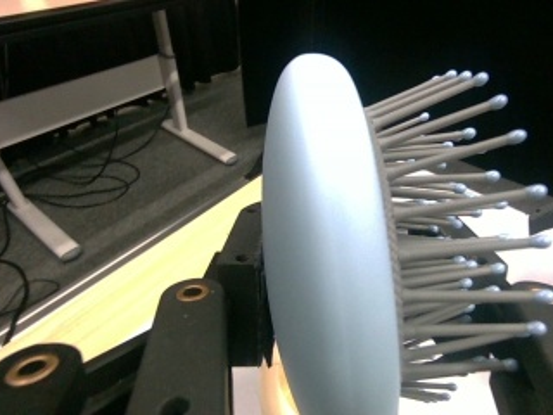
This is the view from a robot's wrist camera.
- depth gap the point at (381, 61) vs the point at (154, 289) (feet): 1.2
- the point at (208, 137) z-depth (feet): 6.2
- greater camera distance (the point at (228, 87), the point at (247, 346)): point at (228, 87)
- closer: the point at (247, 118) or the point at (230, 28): point at (247, 118)
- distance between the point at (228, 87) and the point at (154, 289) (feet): 6.7
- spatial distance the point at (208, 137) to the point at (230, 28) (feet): 2.7
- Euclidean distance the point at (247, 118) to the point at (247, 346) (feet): 5.5
